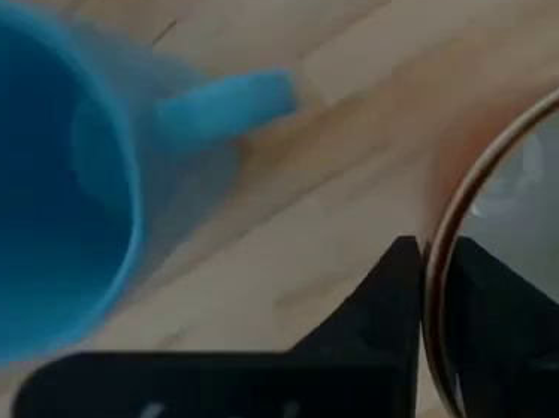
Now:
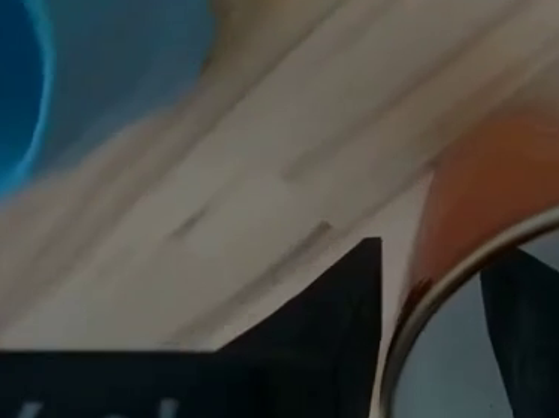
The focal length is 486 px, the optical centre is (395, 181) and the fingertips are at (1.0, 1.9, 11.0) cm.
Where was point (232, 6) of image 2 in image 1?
[252, 151]
